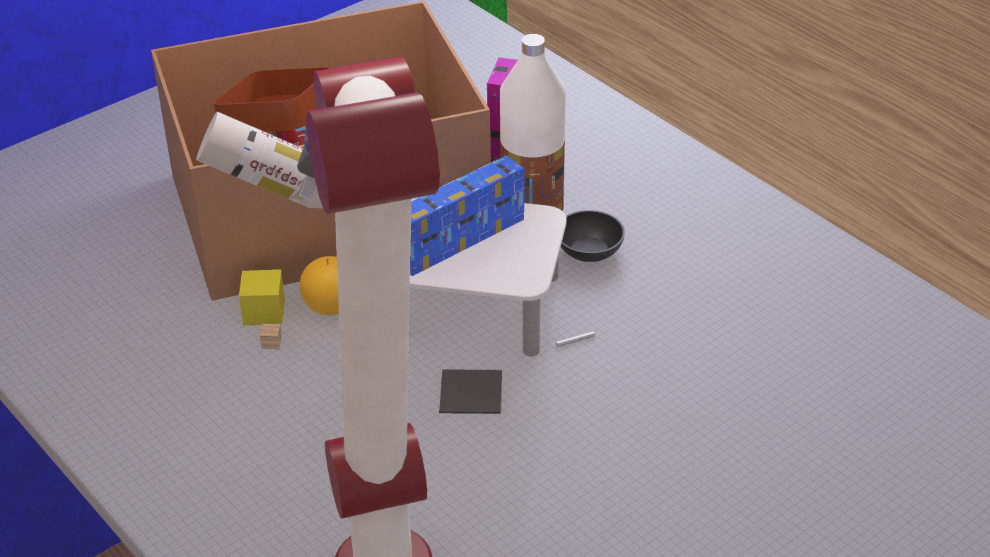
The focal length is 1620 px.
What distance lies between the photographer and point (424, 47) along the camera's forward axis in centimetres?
241.1

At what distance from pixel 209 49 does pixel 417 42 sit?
0.309 meters

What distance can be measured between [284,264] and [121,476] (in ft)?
1.290

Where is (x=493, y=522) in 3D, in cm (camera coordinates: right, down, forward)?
(-0.2, 28.3, 188.9)

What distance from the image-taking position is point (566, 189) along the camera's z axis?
238.1 centimetres

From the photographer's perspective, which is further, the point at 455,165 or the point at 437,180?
the point at 455,165

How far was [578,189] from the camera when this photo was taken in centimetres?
237.9

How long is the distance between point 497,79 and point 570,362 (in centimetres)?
42.3

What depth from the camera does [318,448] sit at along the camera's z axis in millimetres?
1983

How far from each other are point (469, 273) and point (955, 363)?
635 mm

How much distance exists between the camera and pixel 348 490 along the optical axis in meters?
1.662

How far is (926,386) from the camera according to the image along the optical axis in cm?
205.5

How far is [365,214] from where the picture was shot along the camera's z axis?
132.7 centimetres

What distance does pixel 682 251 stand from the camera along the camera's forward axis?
89.22 inches

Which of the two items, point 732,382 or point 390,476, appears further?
point 732,382

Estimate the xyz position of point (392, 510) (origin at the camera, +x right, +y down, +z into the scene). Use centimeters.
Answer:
(-10.8, 24.5, 171.0)

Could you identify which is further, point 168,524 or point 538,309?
point 538,309

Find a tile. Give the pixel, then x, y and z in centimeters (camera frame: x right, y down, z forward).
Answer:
[471,391], at (-3.0, 14.3, 205.1)
